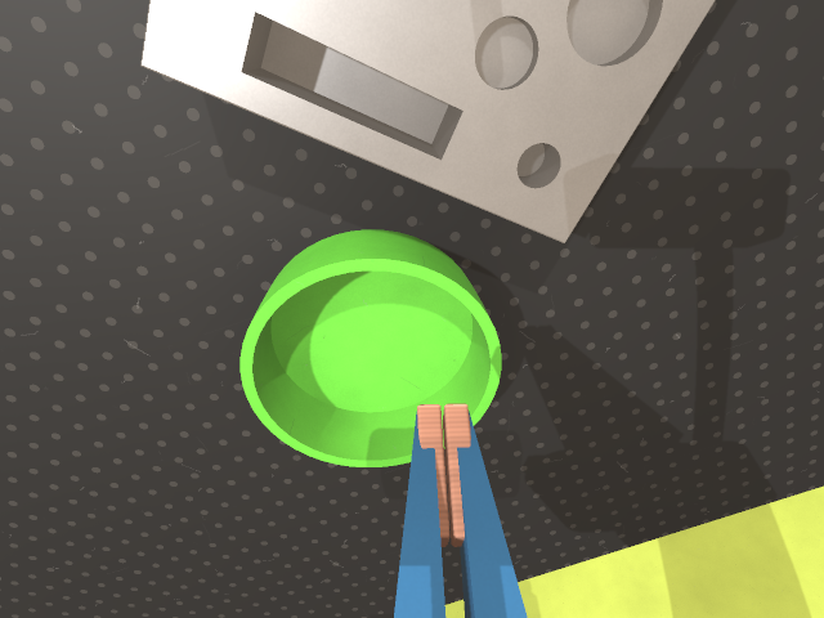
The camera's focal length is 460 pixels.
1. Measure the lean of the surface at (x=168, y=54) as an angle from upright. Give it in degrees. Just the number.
90
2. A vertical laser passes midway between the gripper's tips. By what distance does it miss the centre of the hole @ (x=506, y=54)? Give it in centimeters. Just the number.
9.3
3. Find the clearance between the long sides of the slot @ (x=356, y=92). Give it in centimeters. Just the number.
1.6
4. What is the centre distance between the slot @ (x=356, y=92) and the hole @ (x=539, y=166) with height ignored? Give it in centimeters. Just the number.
6.3
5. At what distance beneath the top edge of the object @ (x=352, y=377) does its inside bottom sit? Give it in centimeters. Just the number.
3.2
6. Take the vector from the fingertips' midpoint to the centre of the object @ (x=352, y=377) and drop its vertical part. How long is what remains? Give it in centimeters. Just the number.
3.9
